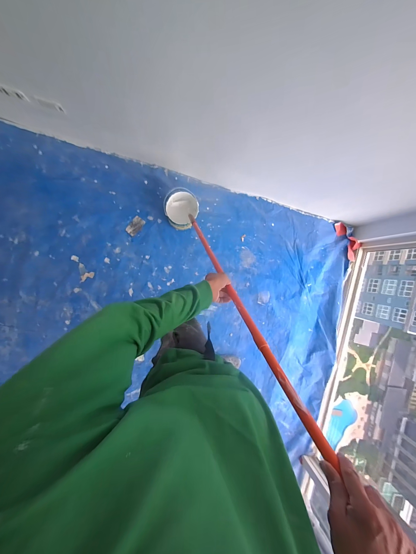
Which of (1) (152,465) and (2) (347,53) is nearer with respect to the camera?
(1) (152,465)

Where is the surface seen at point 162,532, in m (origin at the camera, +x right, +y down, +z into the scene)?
(-0.028, 0.159, 0.136)

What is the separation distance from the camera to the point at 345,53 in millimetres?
1023

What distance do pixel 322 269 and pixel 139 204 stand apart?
121.2 centimetres

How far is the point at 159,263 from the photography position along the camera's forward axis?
51.98 inches

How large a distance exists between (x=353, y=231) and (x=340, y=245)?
0.127m

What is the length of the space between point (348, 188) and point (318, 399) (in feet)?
4.433

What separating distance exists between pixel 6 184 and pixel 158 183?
80.2 cm

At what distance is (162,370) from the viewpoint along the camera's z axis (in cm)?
45.8

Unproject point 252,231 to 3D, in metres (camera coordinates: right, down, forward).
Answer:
(0.280, -0.289, 1.380)

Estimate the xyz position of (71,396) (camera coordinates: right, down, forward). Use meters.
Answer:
(-0.107, 0.094, 0.173)

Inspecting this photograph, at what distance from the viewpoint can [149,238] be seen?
1.307 m

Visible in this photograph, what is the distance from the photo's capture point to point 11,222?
1195 mm

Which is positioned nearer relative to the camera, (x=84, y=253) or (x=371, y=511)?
(x=371, y=511)

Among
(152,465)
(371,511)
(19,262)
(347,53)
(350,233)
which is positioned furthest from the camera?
(350,233)

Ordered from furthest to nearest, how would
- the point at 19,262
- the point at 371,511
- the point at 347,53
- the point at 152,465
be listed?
the point at 19,262
the point at 347,53
the point at 371,511
the point at 152,465

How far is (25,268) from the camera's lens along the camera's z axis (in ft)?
3.957

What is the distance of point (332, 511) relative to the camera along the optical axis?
0.282 m

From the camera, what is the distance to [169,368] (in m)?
0.459

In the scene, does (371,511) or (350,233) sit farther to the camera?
(350,233)

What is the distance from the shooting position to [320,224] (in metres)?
1.425

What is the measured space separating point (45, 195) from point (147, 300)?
3.881 ft

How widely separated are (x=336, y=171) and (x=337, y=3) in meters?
0.697
